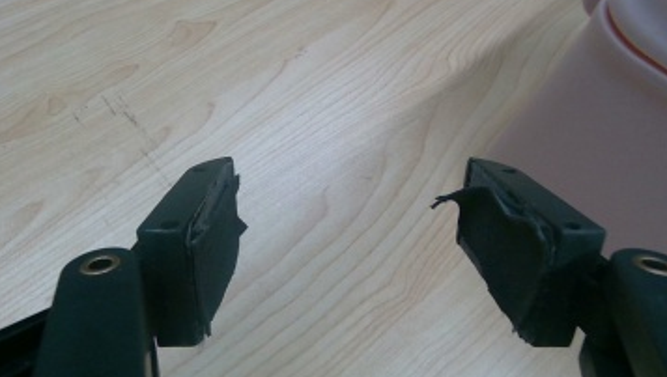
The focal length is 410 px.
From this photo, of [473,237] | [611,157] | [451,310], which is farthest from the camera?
[451,310]

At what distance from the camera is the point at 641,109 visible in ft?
0.51

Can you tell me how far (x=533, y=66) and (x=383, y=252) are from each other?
20.7 centimetres

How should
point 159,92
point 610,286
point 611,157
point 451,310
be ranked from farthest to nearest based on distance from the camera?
point 159,92, point 451,310, point 611,157, point 610,286

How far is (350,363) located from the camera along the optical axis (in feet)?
0.67

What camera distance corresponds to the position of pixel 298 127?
0.27 m

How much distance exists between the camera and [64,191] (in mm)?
224

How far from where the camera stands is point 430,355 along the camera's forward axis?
21.1 centimetres

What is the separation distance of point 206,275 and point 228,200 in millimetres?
20

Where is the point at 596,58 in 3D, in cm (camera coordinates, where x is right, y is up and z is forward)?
(10.0, 5.0, 15.8)

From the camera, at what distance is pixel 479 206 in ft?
0.32

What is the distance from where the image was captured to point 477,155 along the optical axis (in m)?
0.28

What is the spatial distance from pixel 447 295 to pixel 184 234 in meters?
0.19

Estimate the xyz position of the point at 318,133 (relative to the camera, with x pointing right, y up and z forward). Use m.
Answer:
(-0.010, 0.036, 0.267)

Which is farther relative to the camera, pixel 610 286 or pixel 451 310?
pixel 451 310

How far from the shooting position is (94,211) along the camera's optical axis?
0.725ft

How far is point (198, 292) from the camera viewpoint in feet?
0.25

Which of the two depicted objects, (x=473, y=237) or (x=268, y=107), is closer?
(x=473, y=237)

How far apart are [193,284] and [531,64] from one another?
332 millimetres

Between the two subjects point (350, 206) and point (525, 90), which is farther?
point (525, 90)

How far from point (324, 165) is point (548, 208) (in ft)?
0.60

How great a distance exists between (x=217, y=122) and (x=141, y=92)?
5.6cm

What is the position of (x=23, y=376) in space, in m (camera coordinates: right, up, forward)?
(-0.048, -0.029, 0.060)
